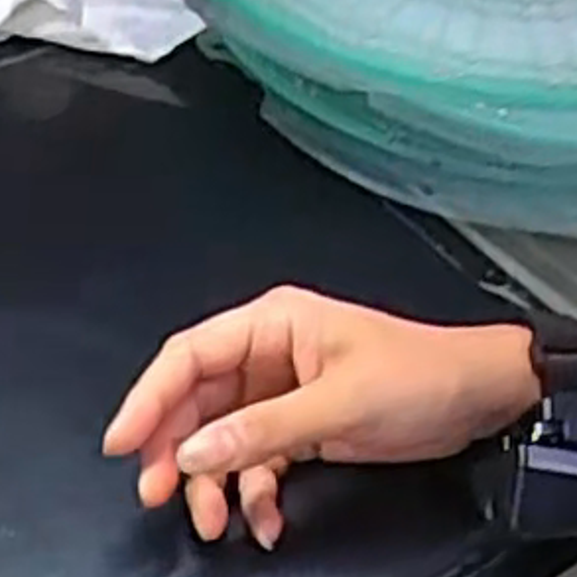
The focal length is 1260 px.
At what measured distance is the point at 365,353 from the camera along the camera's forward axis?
1.427ft

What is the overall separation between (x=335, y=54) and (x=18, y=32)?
7.68 inches

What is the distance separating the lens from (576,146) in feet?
1.827

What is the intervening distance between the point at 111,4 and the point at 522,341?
12.91 inches

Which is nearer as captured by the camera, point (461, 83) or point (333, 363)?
point (333, 363)

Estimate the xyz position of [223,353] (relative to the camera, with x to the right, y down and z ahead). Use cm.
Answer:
(-2.2, 2.2, 43.2)

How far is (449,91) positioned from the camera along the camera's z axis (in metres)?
0.554

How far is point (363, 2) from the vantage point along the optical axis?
0.598 metres

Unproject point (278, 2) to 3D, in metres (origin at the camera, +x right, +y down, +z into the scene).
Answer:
(-0.005, -0.135, 0.599)

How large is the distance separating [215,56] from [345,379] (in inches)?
10.64

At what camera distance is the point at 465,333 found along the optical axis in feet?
1.493

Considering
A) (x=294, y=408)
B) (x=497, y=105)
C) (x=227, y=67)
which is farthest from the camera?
(x=227, y=67)

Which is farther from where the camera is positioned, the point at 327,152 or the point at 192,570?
the point at 327,152

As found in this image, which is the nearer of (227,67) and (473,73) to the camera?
(473,73)

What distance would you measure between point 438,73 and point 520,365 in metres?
0.164

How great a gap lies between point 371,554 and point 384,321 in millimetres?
85

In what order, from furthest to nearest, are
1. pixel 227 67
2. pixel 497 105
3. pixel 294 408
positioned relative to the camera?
1. pixel 227 67
2. pixel 497 105
3. pixel 294 408

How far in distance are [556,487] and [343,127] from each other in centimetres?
22.4

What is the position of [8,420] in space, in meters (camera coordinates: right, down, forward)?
(-0.109, 0.052, 0.491)

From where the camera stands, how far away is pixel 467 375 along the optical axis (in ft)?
1.451

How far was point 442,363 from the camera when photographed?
44.2 centimetres

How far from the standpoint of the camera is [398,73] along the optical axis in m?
0.559

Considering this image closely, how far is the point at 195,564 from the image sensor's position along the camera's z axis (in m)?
0.440
